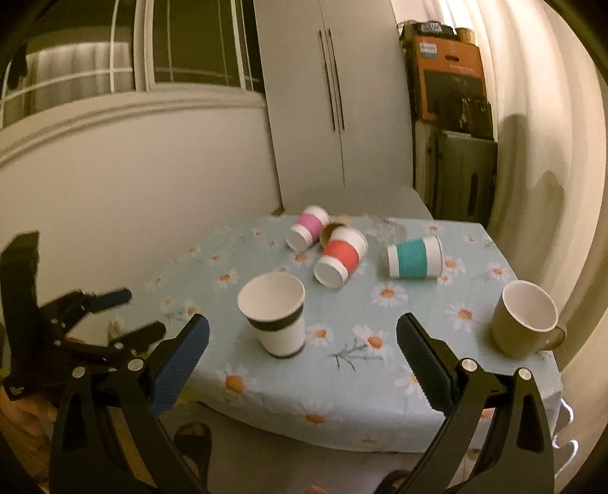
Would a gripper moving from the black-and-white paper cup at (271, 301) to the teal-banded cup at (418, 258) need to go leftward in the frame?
No
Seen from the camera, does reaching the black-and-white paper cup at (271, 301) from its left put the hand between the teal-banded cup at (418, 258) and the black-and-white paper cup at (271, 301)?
No
